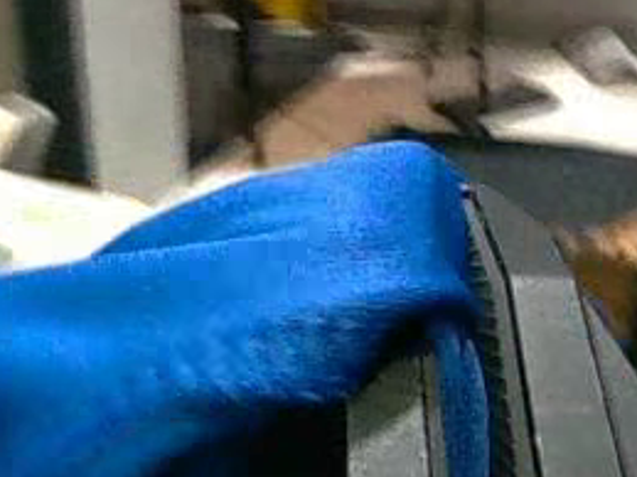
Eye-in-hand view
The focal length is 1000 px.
What depth would a depth sensor at the camera report for the spot at pixel column 544, row 414? Report lengths in mm. A rough figure will do. Return JSON.
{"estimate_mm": 76}

What depth would a depth sensor at the camera report for the spot at pixel column 109, row 446? Report lengths in mm. A rough figure will do. Return JSON.
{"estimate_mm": 74}

What depth would a depth sensor at the camera report for the spot at pixel column 212, row 234? Report lengths in mm. A rough figure will do. Return JSON.
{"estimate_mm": 91}

